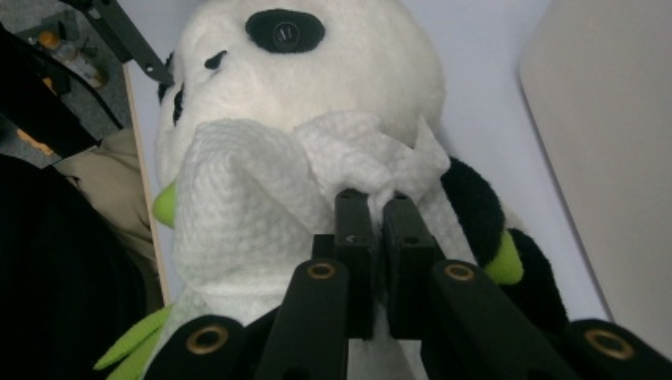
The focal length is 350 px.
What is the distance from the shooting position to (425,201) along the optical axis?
0.127 m

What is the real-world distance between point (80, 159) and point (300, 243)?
1.226ft

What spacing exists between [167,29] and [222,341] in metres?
0.325

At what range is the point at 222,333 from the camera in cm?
5.7

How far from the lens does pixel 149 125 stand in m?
0.272

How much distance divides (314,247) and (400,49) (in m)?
0.102

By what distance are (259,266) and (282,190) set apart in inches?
0.91

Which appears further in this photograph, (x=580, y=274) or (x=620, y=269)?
(x=580, y=274)

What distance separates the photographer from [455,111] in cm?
25.7

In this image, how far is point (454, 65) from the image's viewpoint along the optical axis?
10.58 inches

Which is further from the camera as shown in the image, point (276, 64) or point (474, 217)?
point (276, 64)

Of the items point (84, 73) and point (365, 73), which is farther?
point (84, 73)

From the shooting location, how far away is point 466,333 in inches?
2.16

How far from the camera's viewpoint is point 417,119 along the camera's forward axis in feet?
0.472

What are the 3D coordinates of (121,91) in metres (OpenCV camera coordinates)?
(-0.684, -0.316, 1.090)

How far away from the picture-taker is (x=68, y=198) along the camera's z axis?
0.334 meters

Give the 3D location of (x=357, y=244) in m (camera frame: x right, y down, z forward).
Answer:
(0.005, 0.012, 0.078)

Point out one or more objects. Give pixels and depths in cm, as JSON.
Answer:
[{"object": "white wet wipe", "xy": [260, 198], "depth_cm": 9.6}]
